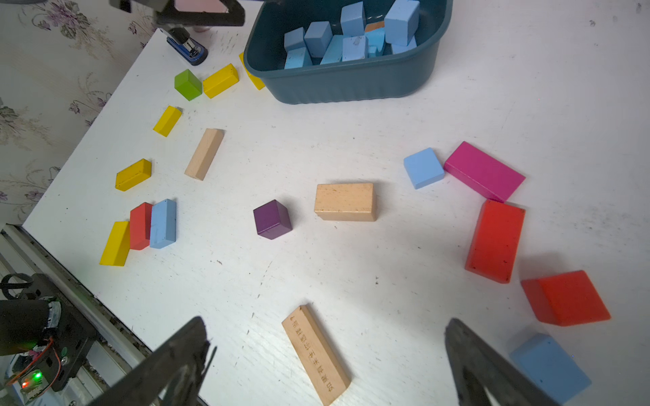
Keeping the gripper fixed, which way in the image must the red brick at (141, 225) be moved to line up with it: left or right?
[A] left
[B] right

[B]

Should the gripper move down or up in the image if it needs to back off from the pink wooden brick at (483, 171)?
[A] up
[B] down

[B]

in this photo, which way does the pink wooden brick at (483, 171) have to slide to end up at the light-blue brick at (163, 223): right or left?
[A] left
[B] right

[A]

